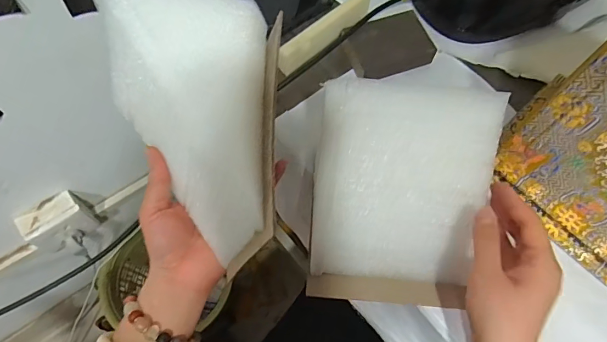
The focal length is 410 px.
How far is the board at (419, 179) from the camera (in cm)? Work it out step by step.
Edges: (416, 85), (399, 304)
Physical size ≈ 20.4 cm
Apparent size = √((416 − 399)² + (304 − 85)²) = 220 px
Distance = focal length × physical size ÷ apparent size = 410 × 20.4 ÷ 220 = 38.0 cm
